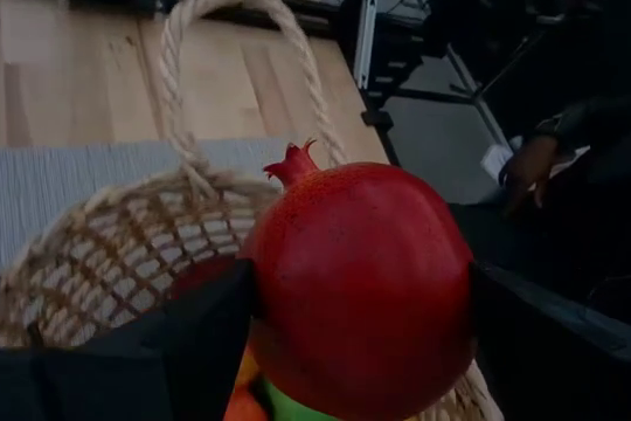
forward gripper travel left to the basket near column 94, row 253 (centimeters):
14.0
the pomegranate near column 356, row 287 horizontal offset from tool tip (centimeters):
left by 0.4
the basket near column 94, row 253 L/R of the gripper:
left
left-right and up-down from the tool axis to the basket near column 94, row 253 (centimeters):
left by 17.6 / down by 5.9
